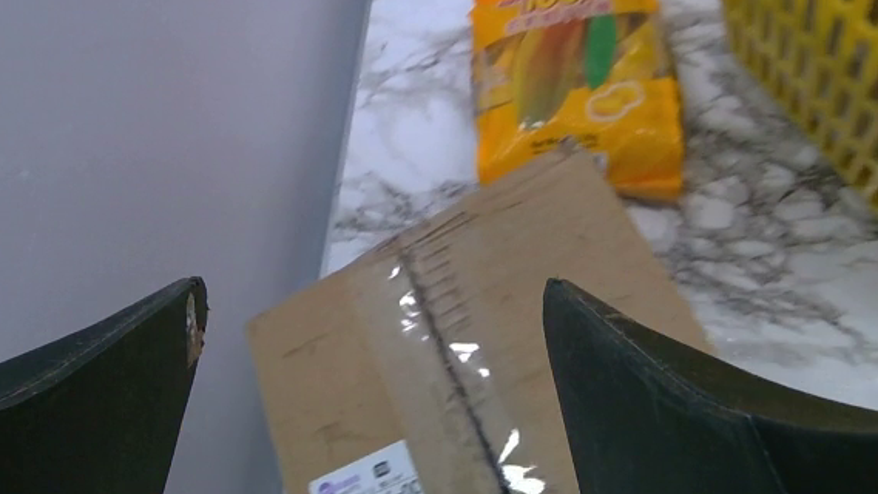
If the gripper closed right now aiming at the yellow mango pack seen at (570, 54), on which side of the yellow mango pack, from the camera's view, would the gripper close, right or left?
Left.
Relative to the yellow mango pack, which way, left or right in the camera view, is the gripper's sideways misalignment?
Left.
